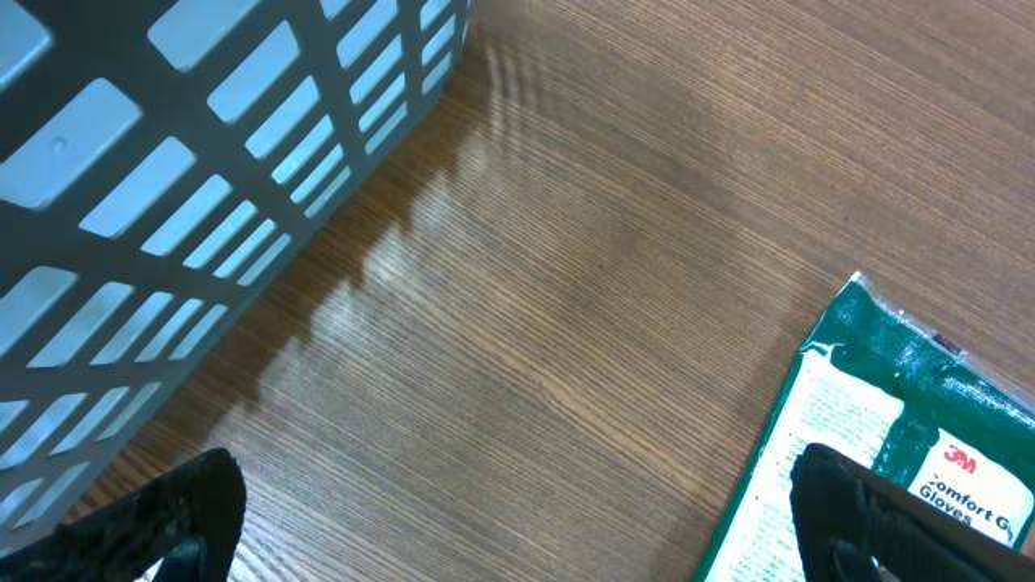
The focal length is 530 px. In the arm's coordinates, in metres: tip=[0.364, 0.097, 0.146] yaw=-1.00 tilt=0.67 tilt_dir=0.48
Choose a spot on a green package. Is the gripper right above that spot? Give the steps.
Green package: at (922, 406)
Going straight down, the gripper lands at: (493, 432)
Error right in the image ~ 0.211 m
Error up in the image ~ 0.013 m
Image right, in the arm's axes = (cos(yaw), sin(yaw)) = (cos(-1.00), sin(-1.00)) = (0.540, -0.841)
Image up, in the arm's axes = (-sin(yaw), cos(yaw)) = (0.841, 0.540)
Move = error right * image right + error up * image up = 0.211 * (0.540, -0.841) + 0.013 * (0.841, 0.540) = (0.125, -0.170) m
Goal = tip + move = (0.364, 0.097) + (0.125, -0.170) = (0.489, -0.073) m
Distance to move = sqrt(0.125**2 + (-0.170)**2) = 0.211 m
Lined up (within 0.02 m)? 0.211 >= 0.02, so no
